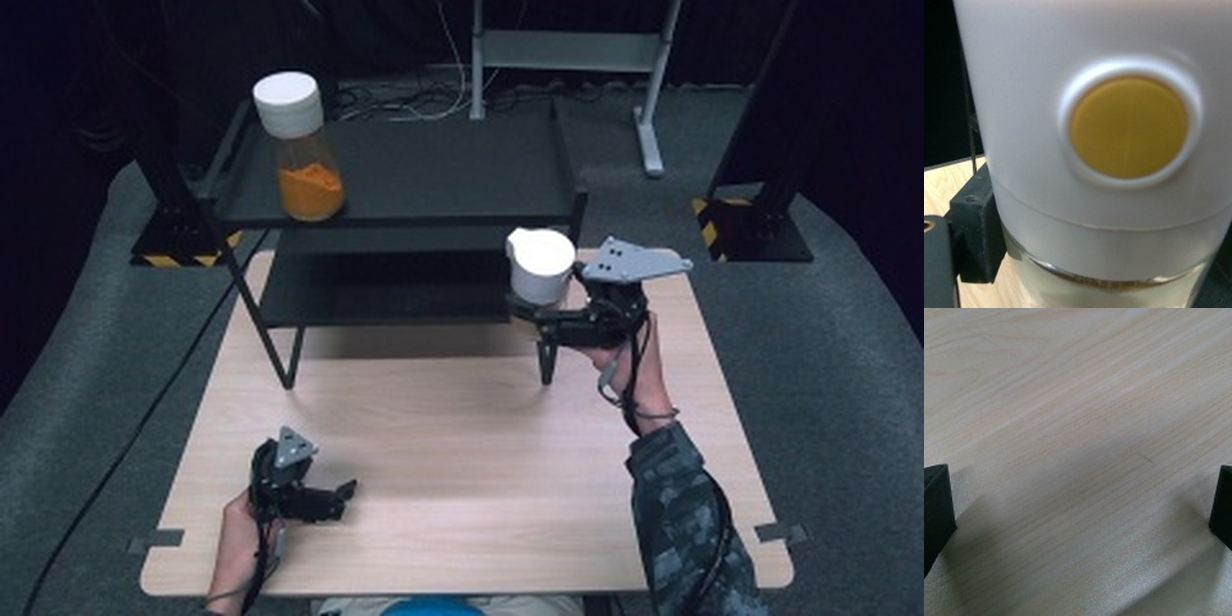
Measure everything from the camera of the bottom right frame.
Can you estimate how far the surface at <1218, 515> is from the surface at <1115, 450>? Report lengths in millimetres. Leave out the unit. 53
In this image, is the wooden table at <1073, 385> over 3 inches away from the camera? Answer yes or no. Yes
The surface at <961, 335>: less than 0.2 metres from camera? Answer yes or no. Yes
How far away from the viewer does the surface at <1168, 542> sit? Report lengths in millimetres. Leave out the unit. 117
